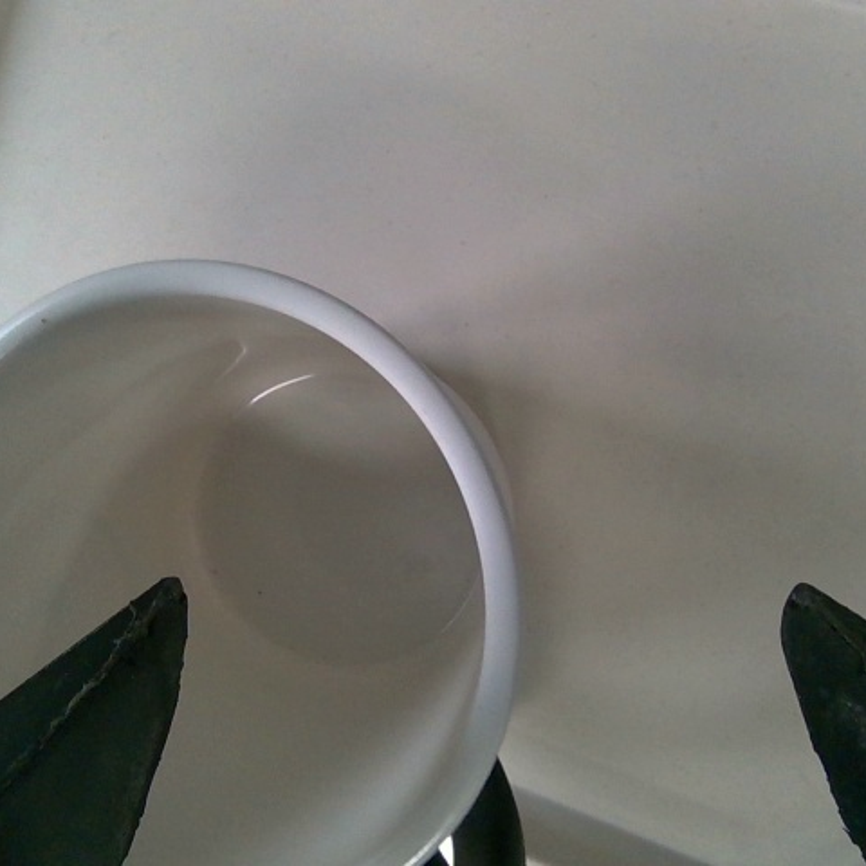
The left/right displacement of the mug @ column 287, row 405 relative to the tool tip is 4.4 cm to the left.
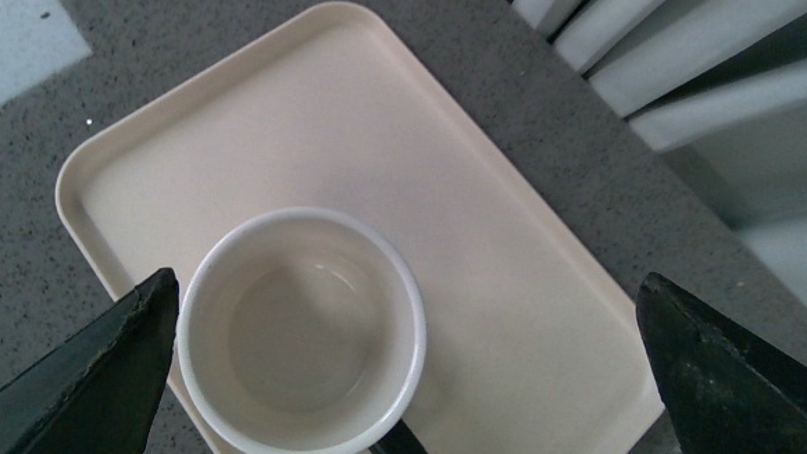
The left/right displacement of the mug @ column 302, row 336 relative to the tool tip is 4.0 cm to the left.
